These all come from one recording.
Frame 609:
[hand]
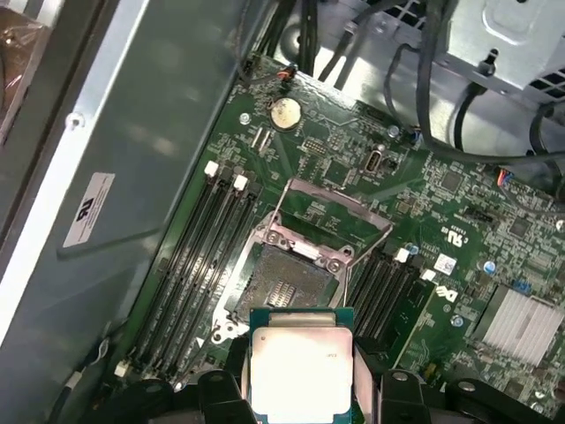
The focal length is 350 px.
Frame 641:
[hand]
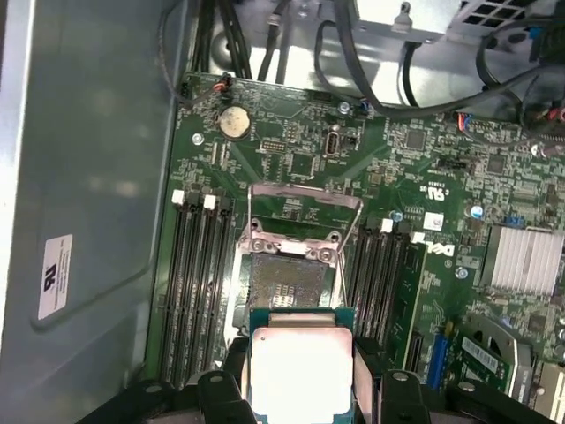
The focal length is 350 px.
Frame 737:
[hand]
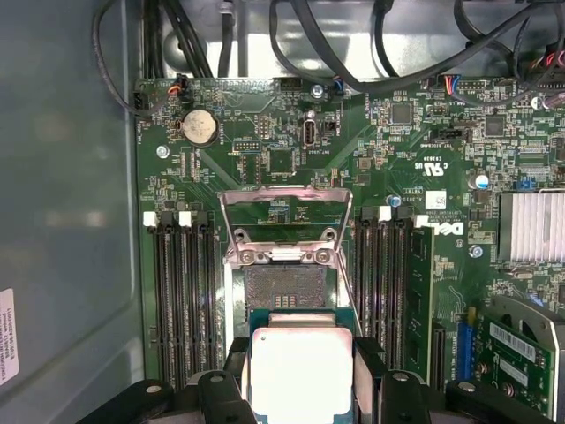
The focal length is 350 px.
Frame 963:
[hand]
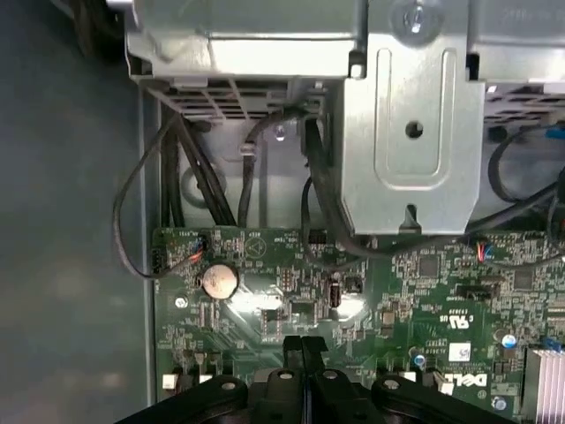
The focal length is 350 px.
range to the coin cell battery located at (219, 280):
203 mm
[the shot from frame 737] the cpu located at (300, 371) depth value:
144 mm
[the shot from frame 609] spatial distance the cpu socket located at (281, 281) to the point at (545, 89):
225 mm
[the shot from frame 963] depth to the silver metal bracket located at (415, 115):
120 mm
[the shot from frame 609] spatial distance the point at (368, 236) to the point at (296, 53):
140 mm
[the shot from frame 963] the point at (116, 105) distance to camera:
164 mm
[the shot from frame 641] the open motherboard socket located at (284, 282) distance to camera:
242 mm
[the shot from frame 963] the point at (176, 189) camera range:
219 mm
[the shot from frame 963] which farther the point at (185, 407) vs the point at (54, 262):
the point at (54, 262)
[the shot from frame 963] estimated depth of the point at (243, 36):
118 mm
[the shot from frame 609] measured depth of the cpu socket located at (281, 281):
243 mm
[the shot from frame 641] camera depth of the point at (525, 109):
229 mm
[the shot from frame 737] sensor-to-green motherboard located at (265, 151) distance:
218 mm
